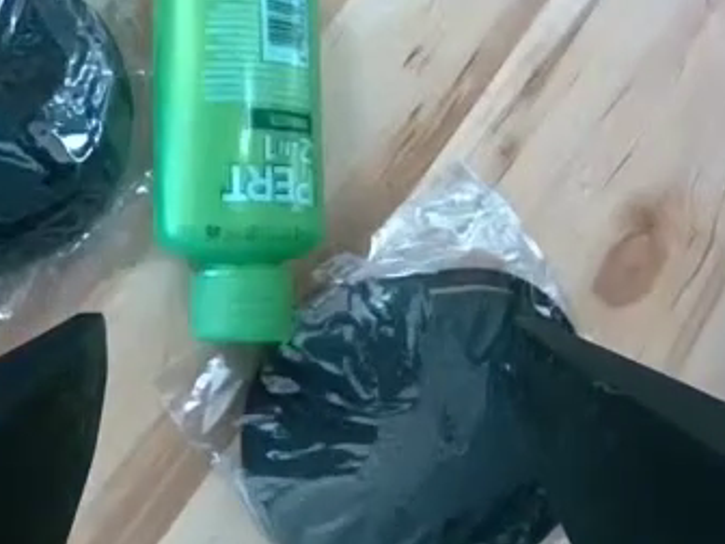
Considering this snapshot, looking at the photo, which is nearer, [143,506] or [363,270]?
[143,506]

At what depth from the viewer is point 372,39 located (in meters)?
0.181

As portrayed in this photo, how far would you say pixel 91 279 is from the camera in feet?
0.494

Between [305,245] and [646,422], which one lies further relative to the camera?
[305,245]

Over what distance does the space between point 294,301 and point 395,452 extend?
47 millimetres

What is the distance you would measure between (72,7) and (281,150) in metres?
0.058

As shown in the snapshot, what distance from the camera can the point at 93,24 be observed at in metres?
0.146

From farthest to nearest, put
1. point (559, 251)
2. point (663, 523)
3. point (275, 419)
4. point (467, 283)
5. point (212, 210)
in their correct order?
point (559, 251), point (467, 283), point (275, 419), point (212, 210), point (663, 523)

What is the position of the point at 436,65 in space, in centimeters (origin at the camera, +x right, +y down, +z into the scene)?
(1.9, -5.5, 18.9)

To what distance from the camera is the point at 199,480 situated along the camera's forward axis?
15.9cm

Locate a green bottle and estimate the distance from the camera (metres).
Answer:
(238,91), 0.140 metres

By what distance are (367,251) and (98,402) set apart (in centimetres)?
9.2

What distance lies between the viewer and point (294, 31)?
0.485ft

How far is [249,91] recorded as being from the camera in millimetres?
141

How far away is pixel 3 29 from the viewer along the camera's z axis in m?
0.137

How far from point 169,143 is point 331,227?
0.164 ft

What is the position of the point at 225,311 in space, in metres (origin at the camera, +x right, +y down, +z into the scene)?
(-0.028, 0.008, 0.143)

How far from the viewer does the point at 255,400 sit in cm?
16.0
